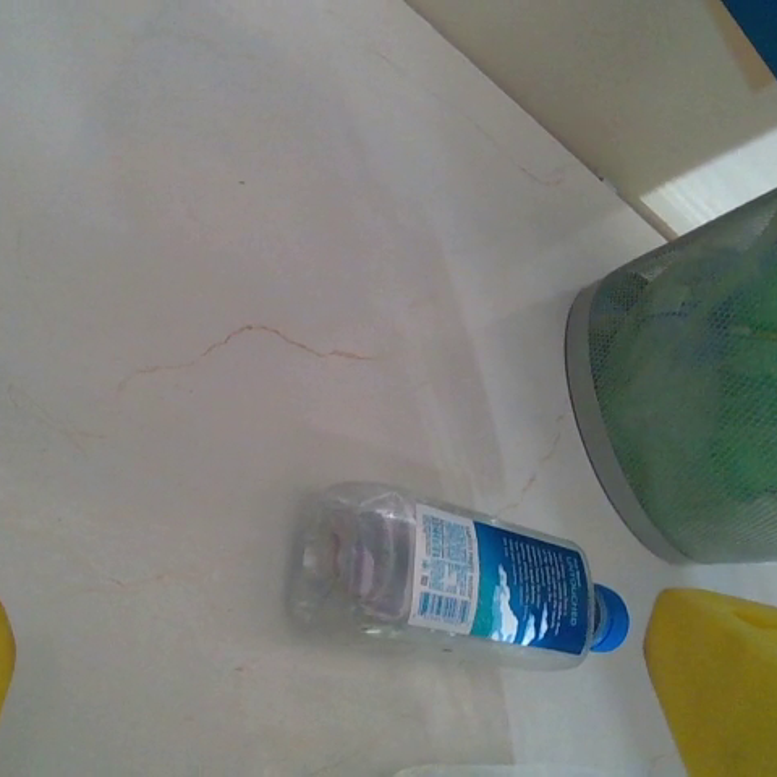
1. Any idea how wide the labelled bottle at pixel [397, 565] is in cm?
I'd say 5.0 cm.
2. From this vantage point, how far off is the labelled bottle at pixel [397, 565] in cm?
The depth is 21.2 cm.
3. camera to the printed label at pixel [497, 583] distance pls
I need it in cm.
That's 22.9 cm.
